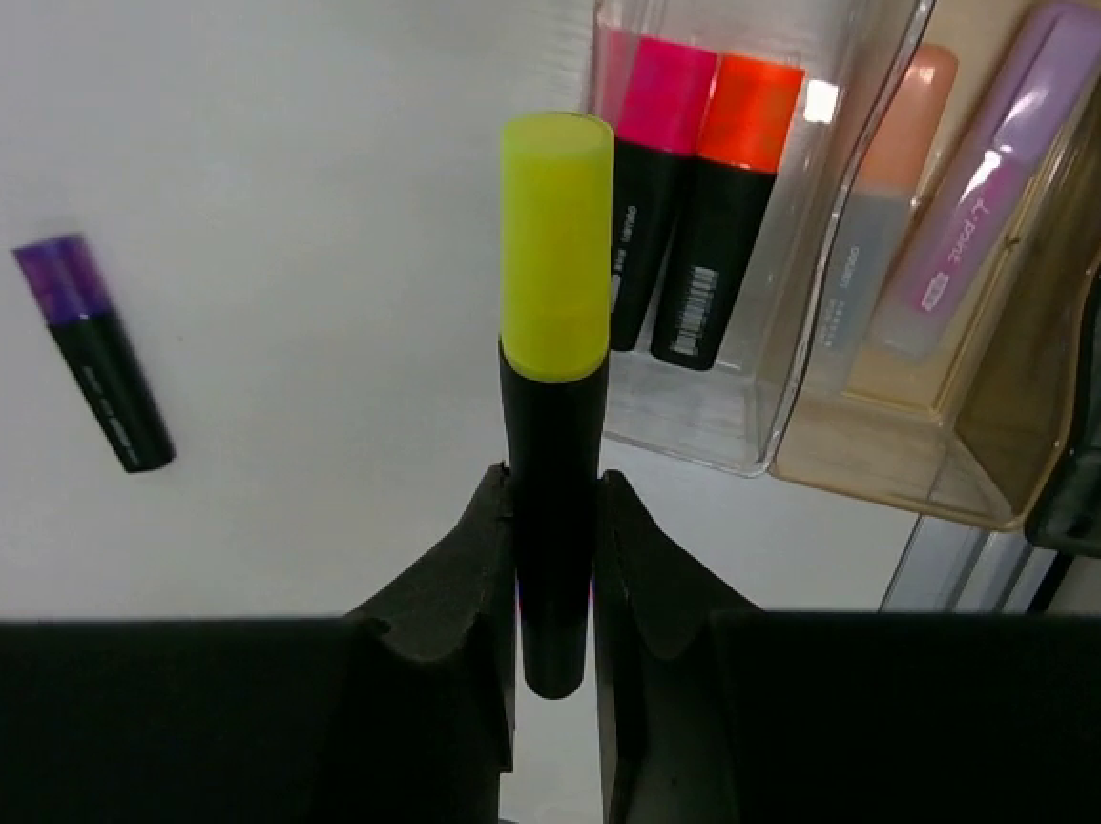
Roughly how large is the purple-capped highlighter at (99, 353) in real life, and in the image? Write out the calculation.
Real size ≈ 10.3 cm
Edge pixels: (46, 241), (153, 467)
Size in pixels = sqrt((153 - 46)^2 + (467 - 241)^2) = 250 px
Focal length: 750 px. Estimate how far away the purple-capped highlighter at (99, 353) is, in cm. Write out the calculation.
Distance from the camera = focal length * real size / size in pixels = 750 * 10.3 / 250 = 30.9 cm
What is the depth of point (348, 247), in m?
0.290
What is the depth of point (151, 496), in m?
0.349
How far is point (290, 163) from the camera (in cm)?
28.1
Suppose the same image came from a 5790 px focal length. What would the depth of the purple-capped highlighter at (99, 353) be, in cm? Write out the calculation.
Distance from the camera = focal length * real size / size in pixels = 5790 * 10.3 / 250 = 238.5 cm
